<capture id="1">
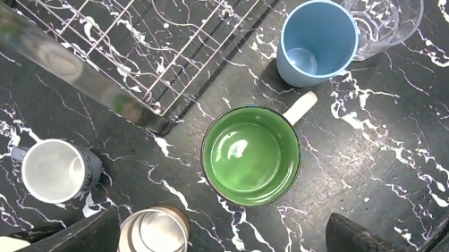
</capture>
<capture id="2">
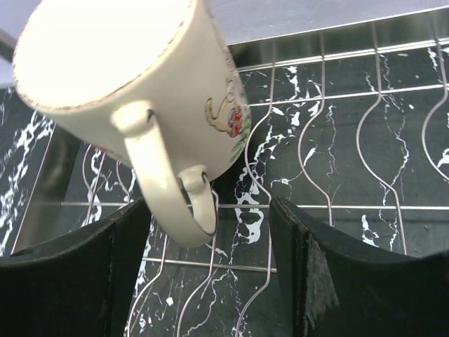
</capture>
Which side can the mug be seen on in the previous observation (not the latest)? left
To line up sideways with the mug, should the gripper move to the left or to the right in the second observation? left
